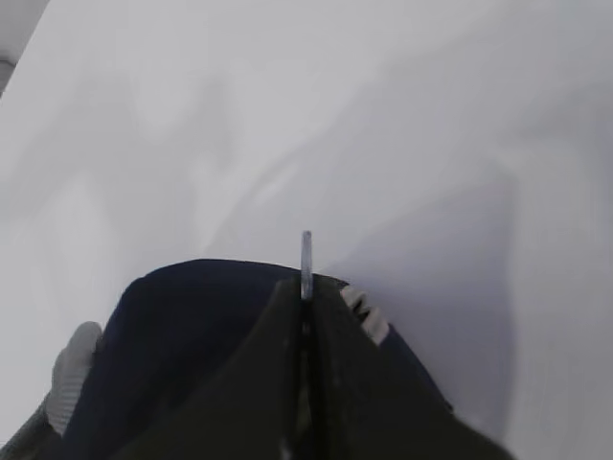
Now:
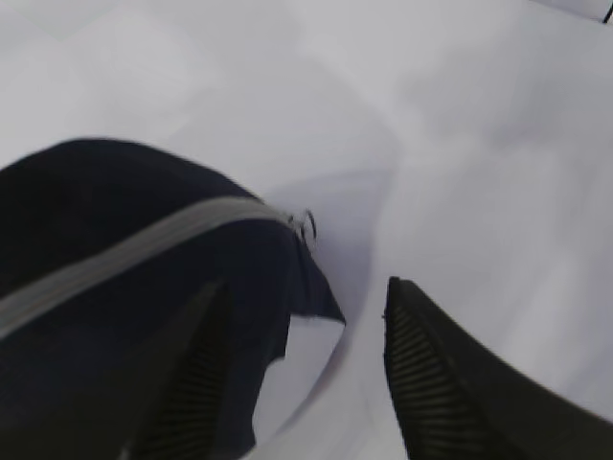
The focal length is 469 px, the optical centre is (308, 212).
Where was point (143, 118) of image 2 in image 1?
[176, 227]
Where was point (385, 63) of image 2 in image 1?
[400, 86]
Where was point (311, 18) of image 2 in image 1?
[310, 71]
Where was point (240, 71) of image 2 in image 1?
[255, 148]
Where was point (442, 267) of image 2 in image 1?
[547, 294]
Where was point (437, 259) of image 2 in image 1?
[537, 285]
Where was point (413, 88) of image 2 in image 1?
[439, 101]
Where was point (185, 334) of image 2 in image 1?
on the gripper
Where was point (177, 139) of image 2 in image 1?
[213, 237]
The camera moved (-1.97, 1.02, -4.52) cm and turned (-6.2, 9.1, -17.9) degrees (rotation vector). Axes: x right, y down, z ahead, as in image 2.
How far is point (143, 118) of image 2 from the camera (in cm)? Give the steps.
Match in image 1: (176, 227)
Lens distortion: small
Corrected for the turn = (176, 227) rotated by (6.2, -9.1, 17.9) degrees = (101, 120)
Disparity in x = 101 - 143 = -42 px
Pixels from centre = 101 - 308 = -207 px
Depth = (focal length × move right - pixels from centre × move ahead) / disparity = (469 × (-1.97) - (-207) × (-4.52)) / (-42) = (-923.93 - 935.64) / (-42) = -1859.57 / (-42) = 44.3 cm
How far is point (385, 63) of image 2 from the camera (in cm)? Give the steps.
Match in image 1: (400, 86)
Lens distortion: small
Corrected for the turn = (400, 86) rotated by (6.2, -9.1, 17.9) degrees = (369, 58)
Disparity in x = 369 - 385 = -16 px
Pixels from centre = 369 - 308 = 61 px
Depth = (focal length × move right - pixels from centre × move ahead) / disparity = (469 × (-1.97) - 61 × (-4.52)) / (-16) = (-923.93 - (-275.72)) / (-16) = -648.21 / (-16) = 40.5 cm
